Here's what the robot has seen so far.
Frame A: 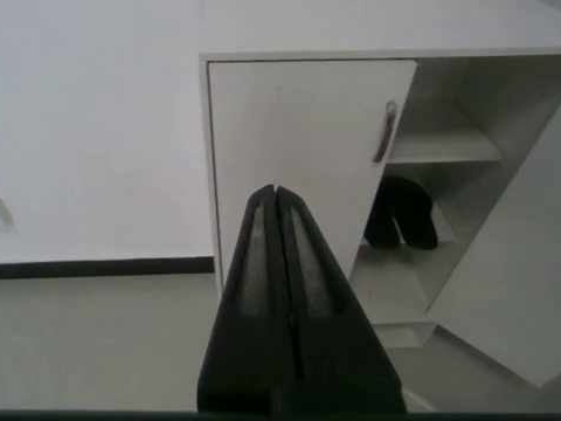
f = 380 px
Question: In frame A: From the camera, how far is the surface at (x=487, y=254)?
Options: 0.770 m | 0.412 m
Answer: 0.770 m

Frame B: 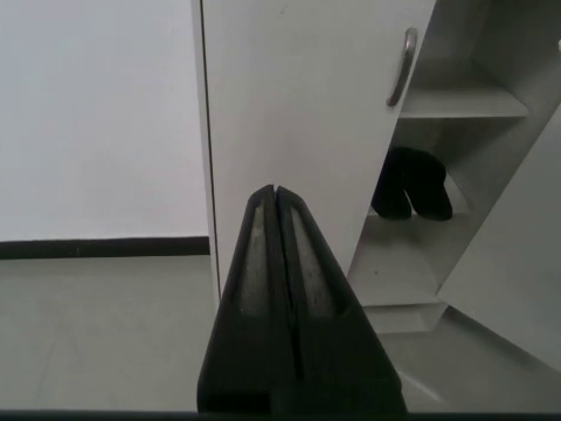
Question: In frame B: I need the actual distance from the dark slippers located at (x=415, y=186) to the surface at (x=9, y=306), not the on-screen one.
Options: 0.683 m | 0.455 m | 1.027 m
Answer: 1.027 m

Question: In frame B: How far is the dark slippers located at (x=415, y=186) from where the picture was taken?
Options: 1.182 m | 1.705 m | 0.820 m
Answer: 0.820 m

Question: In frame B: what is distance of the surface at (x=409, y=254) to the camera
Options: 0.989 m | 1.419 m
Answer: 0.989 m

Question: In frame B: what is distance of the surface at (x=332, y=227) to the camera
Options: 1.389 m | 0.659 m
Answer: 0.659 m

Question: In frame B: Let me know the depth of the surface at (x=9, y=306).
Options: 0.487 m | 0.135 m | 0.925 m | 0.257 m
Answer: 0.925 m

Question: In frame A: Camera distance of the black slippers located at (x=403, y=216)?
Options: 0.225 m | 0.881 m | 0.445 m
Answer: 0.881 m

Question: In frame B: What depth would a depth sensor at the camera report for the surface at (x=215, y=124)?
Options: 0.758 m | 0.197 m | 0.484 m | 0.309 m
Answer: 0.484 m

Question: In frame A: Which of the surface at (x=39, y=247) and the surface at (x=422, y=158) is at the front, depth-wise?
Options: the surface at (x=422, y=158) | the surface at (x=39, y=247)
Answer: the surface at (x=422, y=158)

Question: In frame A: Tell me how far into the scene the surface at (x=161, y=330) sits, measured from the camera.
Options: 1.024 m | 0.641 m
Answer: 1.024 m

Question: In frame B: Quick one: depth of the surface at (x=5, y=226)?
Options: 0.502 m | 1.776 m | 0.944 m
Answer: 0.944 m

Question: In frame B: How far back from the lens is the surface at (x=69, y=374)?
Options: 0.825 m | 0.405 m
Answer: 0.825 m

